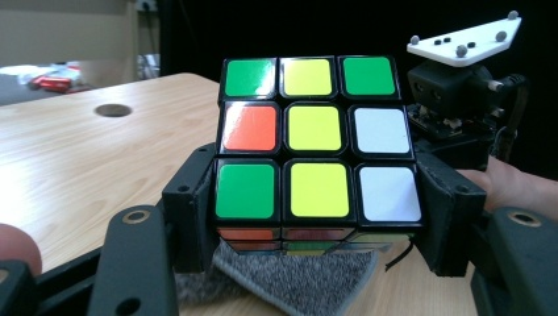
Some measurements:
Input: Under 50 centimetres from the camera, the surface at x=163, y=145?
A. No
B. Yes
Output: B
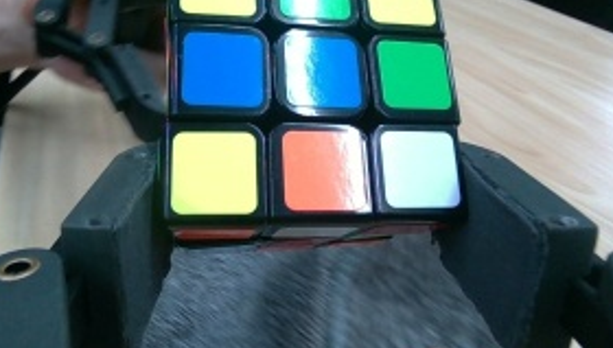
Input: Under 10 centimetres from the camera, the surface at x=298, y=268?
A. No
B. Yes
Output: A
